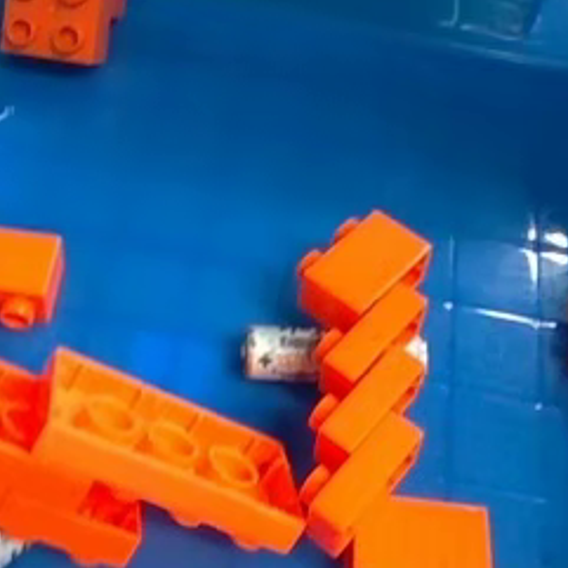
what is distance of the battery @ column 286, row 349 to the camera
I need it in m. Leave out the unit.
0.227
Report the longest visible dimension of the orange blocks @ column 147, row 444. I need it in m. Leave out the unit.
0.060
dist the battery @ column 286, row 349 to the orange blocks @ column 147, row 444 (m)? Leave out the unit.
0.049
